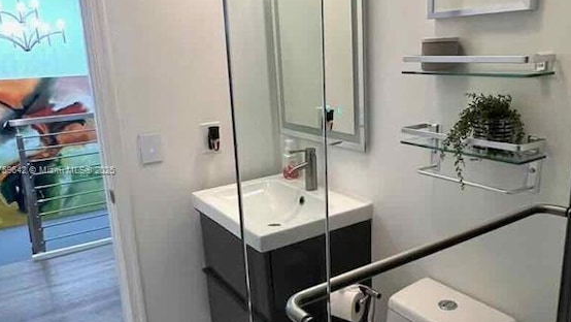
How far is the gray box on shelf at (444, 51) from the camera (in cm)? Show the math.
Opposite edges: (421, 54), (464, 54)
Actual span ≈ 12.1 cm
Span in pixels = 464 − 421 = 43 px
Focal length ≈ 480 px
Depth = focal length × actual span ÷ span in pixels = 480 × 12.1 ÷ 43 = 135.1 cm
